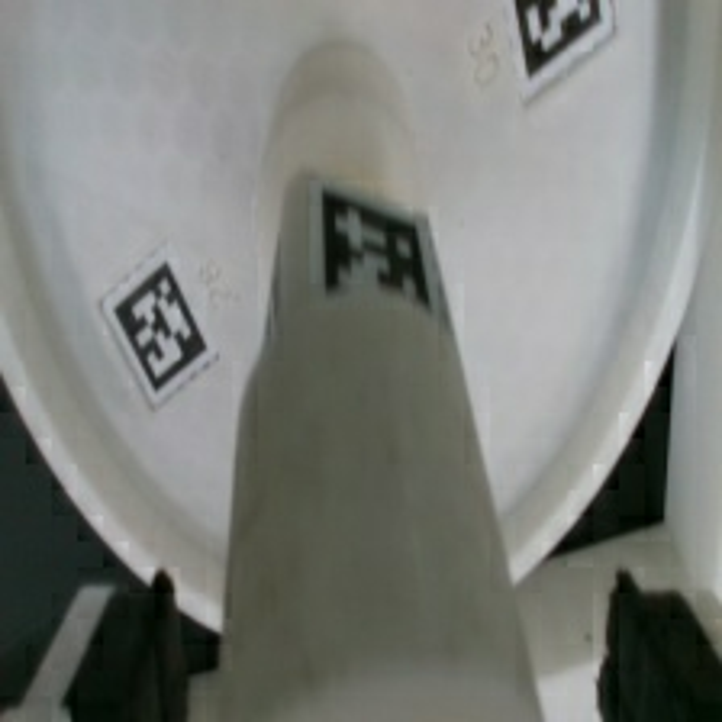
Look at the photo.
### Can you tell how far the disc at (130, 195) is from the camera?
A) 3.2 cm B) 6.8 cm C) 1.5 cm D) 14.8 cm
D) 14.8 cm

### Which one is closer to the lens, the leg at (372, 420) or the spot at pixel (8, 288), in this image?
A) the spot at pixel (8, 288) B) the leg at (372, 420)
B) the leg at (372, 420)

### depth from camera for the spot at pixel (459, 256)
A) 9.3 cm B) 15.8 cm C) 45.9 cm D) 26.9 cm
B) 15.8 cm

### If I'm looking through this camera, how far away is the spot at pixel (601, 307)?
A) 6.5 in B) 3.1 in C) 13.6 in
A) 6.5 in

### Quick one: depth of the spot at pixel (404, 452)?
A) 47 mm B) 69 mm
B) 69 mm

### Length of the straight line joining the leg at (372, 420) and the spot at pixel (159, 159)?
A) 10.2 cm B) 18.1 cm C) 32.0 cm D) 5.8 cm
A) 10.2 cm

